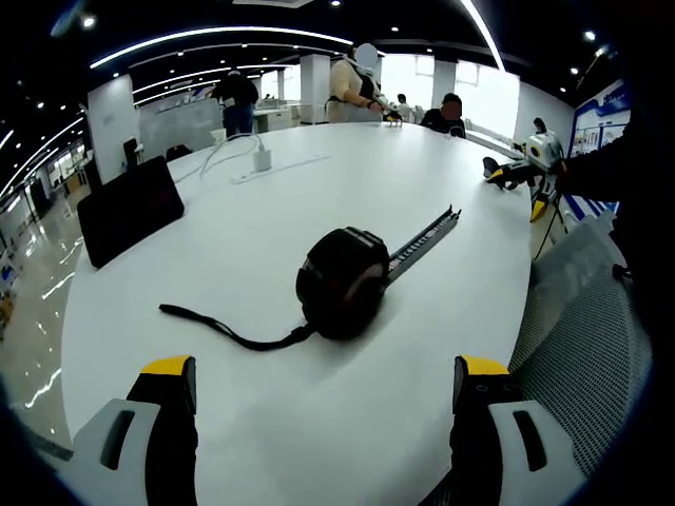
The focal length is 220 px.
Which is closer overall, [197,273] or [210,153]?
[197,273]

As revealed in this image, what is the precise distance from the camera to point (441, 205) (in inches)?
16.68

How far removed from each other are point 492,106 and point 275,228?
546.5 cm

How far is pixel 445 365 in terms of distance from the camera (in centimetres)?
18.0

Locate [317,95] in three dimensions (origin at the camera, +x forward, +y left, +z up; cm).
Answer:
(481.8, 35.8, 429.8)

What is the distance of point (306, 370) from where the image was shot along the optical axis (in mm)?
177

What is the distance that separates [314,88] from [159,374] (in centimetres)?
645.1

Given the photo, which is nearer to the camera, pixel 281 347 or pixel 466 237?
pixel 281 347

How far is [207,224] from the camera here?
0.351 metres

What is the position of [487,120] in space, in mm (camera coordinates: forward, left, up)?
(3286, -3417, 2969)

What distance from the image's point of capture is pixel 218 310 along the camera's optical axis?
0.223 m

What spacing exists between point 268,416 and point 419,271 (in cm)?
24.0

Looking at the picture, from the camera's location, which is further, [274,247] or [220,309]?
[274,247]

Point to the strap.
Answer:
(217,326)

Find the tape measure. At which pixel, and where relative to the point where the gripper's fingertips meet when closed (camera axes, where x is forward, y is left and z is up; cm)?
[343, 283], offset (4.1, -0.5, 4.0)

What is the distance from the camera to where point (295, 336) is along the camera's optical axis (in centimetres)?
19.5

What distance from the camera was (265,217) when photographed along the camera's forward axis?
1.195 feet

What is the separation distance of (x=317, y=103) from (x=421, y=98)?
269.3 cm

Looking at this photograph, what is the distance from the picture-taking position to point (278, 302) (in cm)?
23.6
